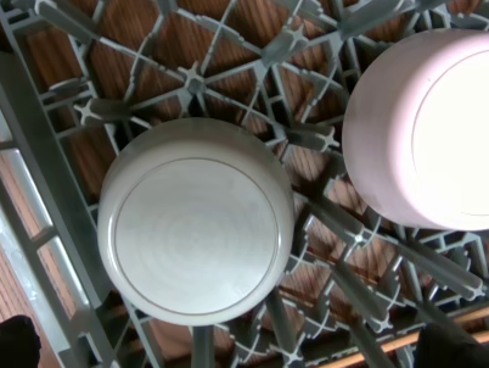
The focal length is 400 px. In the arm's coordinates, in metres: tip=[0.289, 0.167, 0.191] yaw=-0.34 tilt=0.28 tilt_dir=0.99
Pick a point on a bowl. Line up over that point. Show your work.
Bowl: at (194, 227)
Going straight down, the gripper lands at: (213, 229)
Error right in the image ≈ -0.009 m
Error up in the image ≈ 0.001 m
Image right, in the arm's axes = (cos(yaw), sin(yaw)) = (cos(-0.34), sin(-0.34)) = (0.943, -0.333)
Image up, in the arm's axes = (-sin(yaw), cos(yaw)) = (0.333, 0.943)
Move = error right × image right + error up × image up = -0.009 × (0.943, -0.333) + 0.001 × (0.333, 0.943) = (-0.008, 0.004) m
Target = tip + move = (0.289, 0.167) + (-0.008, 0.004) = (0.281, 0.171) m
Length of the move = √((-0.008)² + 0.004²) = 0.009 m
Lined up to begin with (within 0.02 m)? 0.009 < 0.02, so yes
